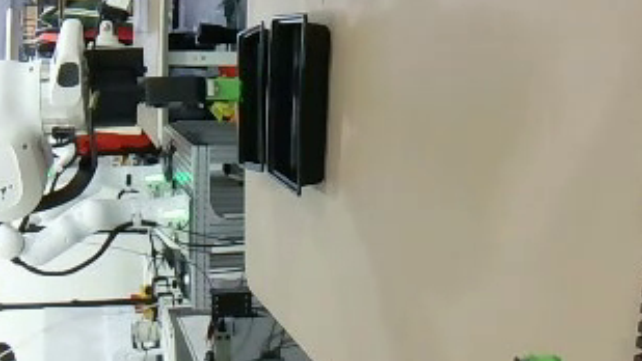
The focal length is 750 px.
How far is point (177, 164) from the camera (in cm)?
303.5
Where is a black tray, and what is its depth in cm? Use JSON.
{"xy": [300, 42], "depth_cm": 79.6}
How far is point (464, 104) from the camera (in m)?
0.505
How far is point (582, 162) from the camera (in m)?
0.382
